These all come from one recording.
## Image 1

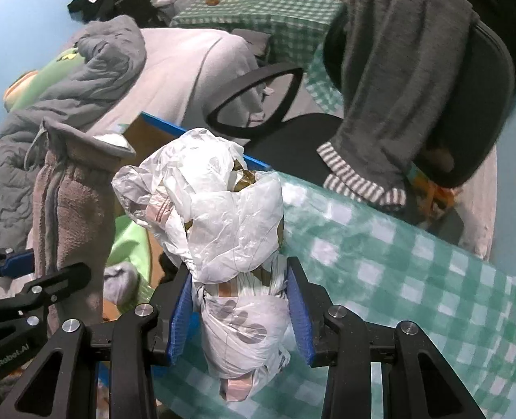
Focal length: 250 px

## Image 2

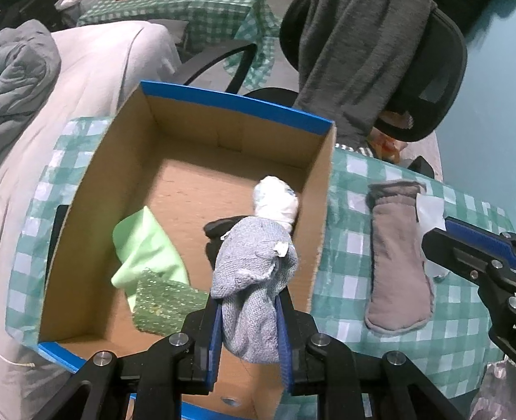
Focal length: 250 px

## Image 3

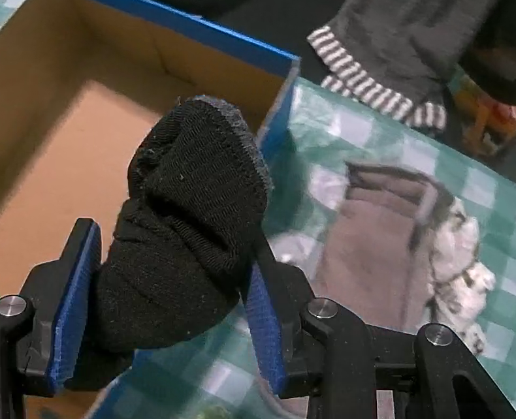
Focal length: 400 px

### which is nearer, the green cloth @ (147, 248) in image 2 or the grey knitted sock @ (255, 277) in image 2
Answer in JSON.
{"answer": "grey knitted sock"}

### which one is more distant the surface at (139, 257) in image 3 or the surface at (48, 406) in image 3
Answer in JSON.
{"answer": "surface at (48, 406) in image 3"}

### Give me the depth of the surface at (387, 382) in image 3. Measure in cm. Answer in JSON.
{"answer_cm": 8}

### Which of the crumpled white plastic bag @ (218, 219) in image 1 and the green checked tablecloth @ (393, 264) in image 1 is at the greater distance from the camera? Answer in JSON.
{"answer": "green checked tablecloth"}

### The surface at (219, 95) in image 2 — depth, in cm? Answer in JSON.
{"answer_cm": 25}

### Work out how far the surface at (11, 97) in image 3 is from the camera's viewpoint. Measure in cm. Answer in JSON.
{"answer_cm": 30}

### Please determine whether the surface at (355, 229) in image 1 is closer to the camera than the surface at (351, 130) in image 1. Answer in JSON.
{"answer": true}

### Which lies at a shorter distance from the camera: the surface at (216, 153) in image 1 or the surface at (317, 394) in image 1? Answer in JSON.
{"answer": "surface at (216, 153) in image 1"}

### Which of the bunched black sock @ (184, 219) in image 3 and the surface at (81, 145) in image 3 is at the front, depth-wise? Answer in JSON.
{"answer": "bunched black sock @ (184, 219) in image 3"}

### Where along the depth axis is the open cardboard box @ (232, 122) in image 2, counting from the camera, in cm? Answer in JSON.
{"answer_cm": 28}

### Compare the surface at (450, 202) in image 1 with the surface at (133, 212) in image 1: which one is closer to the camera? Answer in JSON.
{"answer": "surface at (133, 212) in image 1"}

